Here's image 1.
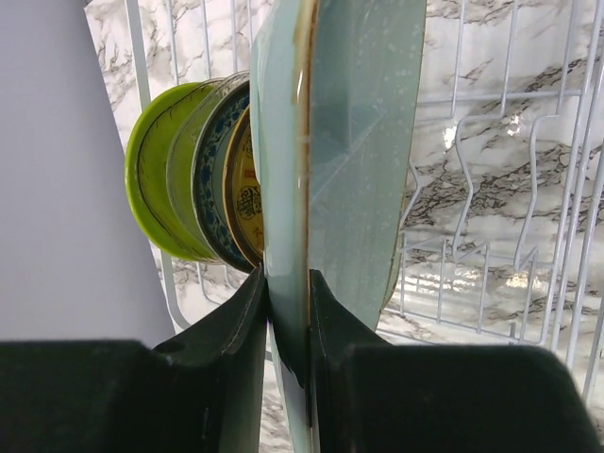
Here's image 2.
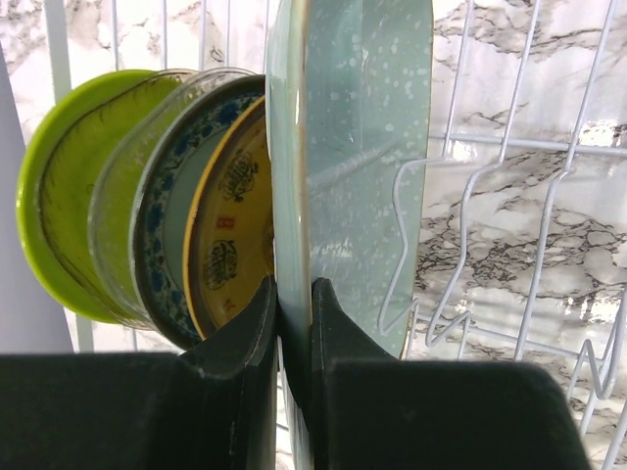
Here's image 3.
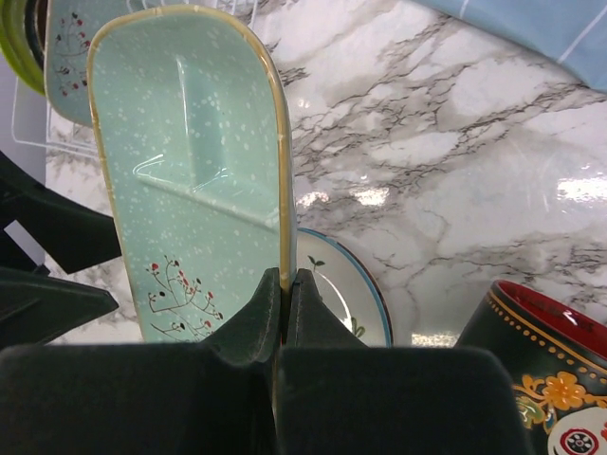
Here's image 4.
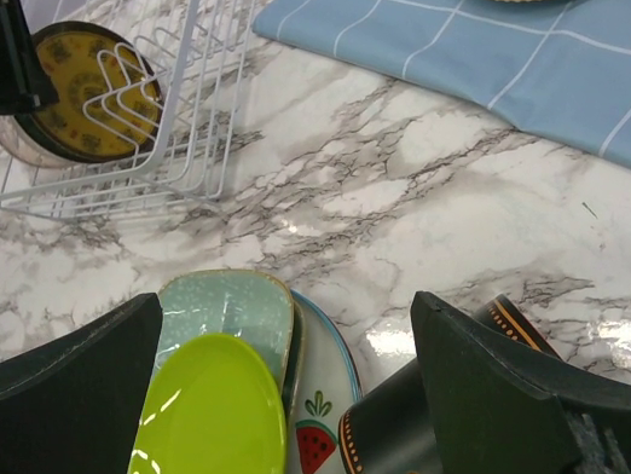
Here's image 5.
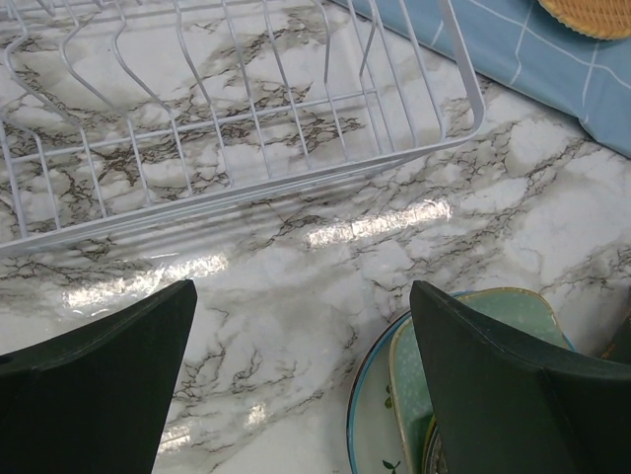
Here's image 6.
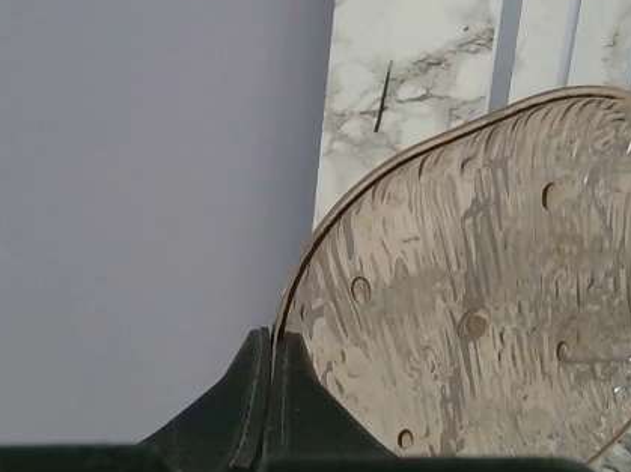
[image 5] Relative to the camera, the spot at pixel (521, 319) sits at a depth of 277 mm.
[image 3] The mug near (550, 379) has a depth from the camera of 179 mm.
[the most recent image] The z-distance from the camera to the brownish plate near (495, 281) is 183 mm.
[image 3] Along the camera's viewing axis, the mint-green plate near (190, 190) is 175 mm out.
